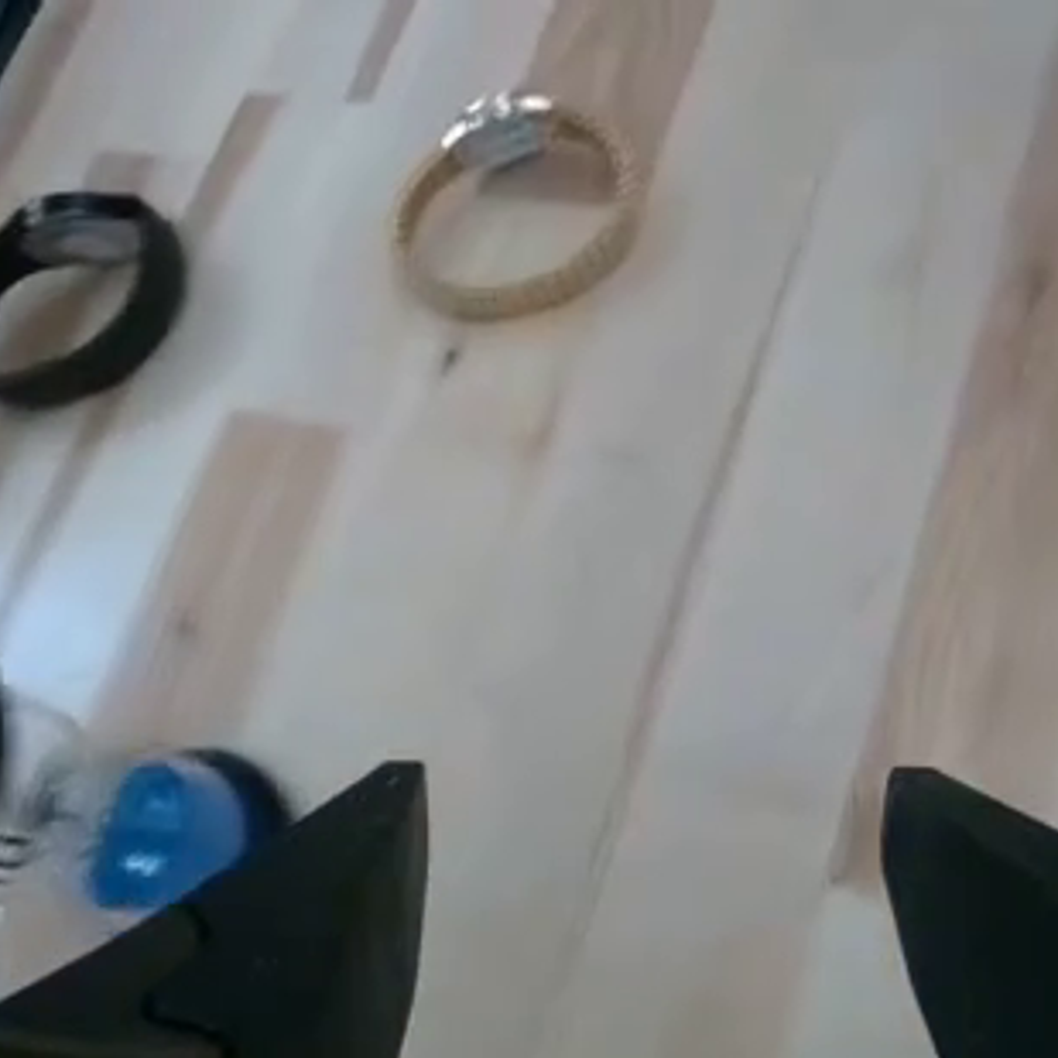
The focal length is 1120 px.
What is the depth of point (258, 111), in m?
0.33
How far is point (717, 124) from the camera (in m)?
0.28
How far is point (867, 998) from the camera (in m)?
0.20
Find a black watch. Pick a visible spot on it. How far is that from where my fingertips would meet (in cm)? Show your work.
Where the fingertips would meet: at (660, 812), depth ≈ 10.9 cm
Black watch: at (77, 227), depth ≈ 29.3 cm
Forward = object depth - fingertip depth = 29.3 - 10.9 = 18.4 cm
Right of the fingertips ≈ -13.7 cm
Down from the fingertips ≈ -12.3 cm
Total distance = sqrt(forward^2 + right^2 + down^2) = sqrt(18.4^2 + (-13.7)^2 + (-12.3)^2) = 26.0 cm
